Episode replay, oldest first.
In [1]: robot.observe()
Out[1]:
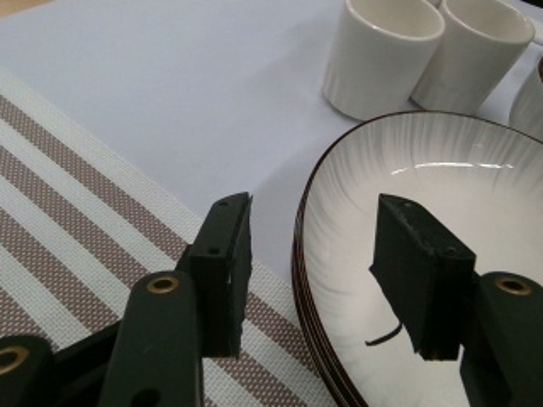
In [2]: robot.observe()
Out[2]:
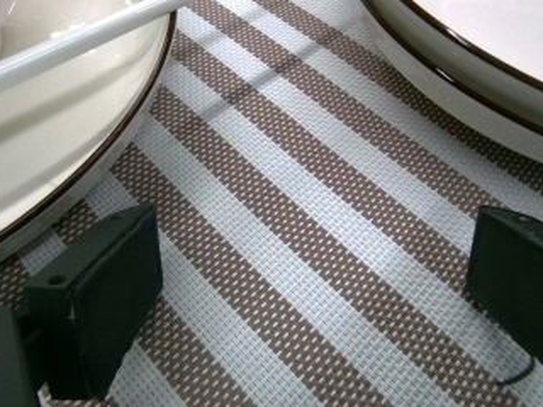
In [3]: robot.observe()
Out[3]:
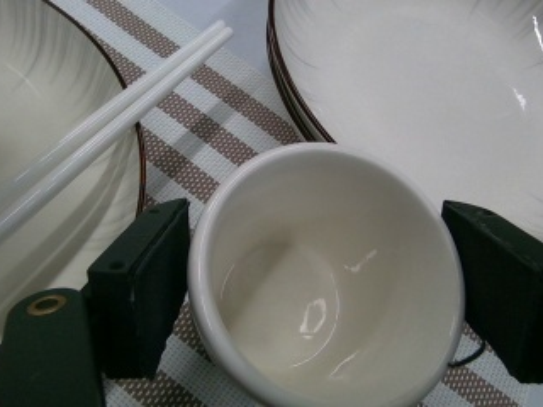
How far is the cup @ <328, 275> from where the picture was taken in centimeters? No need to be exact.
11 cm.
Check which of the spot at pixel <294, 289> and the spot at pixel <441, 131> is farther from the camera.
The spot at pixel <441, 131>.
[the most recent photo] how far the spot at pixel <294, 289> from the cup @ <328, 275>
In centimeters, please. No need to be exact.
1 cm.
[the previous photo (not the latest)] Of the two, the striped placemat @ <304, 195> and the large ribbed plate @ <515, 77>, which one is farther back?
The striped placemat.
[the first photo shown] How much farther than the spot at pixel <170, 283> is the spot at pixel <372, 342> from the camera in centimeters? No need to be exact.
8 cm.
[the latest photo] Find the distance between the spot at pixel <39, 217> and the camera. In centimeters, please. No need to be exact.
13 cm.
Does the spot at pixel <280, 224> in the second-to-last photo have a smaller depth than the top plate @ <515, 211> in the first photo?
Yes.
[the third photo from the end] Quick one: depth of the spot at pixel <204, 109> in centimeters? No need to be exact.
24 cm.
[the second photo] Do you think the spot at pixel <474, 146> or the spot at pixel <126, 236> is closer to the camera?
The spot at pixel <126, 236>.
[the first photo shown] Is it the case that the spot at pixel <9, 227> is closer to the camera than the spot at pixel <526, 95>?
Yes.
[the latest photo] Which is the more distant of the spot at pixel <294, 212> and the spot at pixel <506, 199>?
The spot at pixel <506, 199>.
